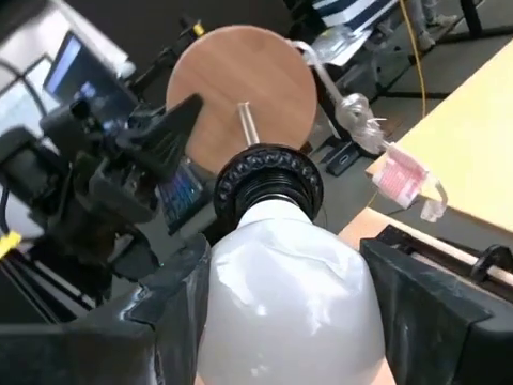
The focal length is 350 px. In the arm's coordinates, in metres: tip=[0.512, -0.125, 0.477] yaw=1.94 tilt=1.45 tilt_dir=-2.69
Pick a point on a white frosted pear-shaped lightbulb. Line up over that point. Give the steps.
White frosted pear-shaped lightbulb: pixel (286, 294)
Spot straight below the gripper: (289, 254)
Gap right in the image ~ -0.001 m
Gap up in the image ~ -0.019 m
Image right, in the arm's axes = (cos(yaw), sin(yaw)) = (cos(1.94), sin(1.94)) = (-0.361, 0.933)
Image up, in the arm's axes = (-sin(yaw), cos(yaw)) = (-0.933, -0.361)
Move = gap right * image right + gap up * image up = -0.001 * (-0.361, 0.933) + (-0.019) * (-0.933, -0.361) = (0.018, 0.006) m
New position = tip + move = (0.512, -0.125) + (0.018, 0.006) = (0.530, -0.119) m
Distance to move = sqrt(0.018**2 + 0.006**2) = 0.019 m
Lined up before the move (within 0.02 m)? 0.019 < 0.02, so yes
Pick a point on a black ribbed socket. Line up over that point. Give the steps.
Black ribbed socket: pixel (266, 182)
Spot straight below the gripper: (289, 254)
Gap right in the image ~ -0.004 m
Gap up in the image ~ 0.045 m
Image right, in the arm's axes = (cos(yaw), sin(yaw)) = (cos(1.94), sin(1.94)) = (-0.361, 0.933)
Image up, in the arm's axes = (-sin(yaw), cos(yaw)) = (-0.933, -0.361)
Move = gap right * image right + gap up * image up = -0.004 * (-0.361, 0.933) + 0.045 * (-0.933, -0.361) = (-0.041, -0.020) m
New position = tip + move = (0.512, -0.125) + (-0.041, -0.020) = (0.471, -0.145) m
Distance to move = sqrt((-0.041)**2 + (-0.020)**2) = 0.046 m
Lined up before the move (within 0.02 m)? 0.046 >= 0.02, so no
